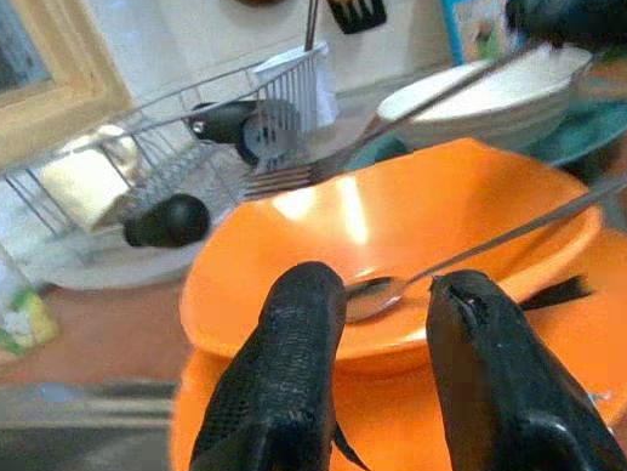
Q1. What's the length of the vector from pixel (422, 41) to pixel (348, 227)?
(A) 0.533 m
(B) 0.352 m
A1. A

Q2. Compared with pixel (283, 373), is pixel (446, 188) closer to the camera?
(A) Yes
(B) No
A2. B

Q3. Using depth, how far is pixel (36, 202) from pixel (283, 373)?
(A) 0.070 m
(B) 0.281 m
(C) 0.565 m
(D) 0.140 m
A3. C

Q4. Would pixel (606, 323) be more than 0.4 m from the camera in this shot?
(A) No
(B) Yes
A4. A

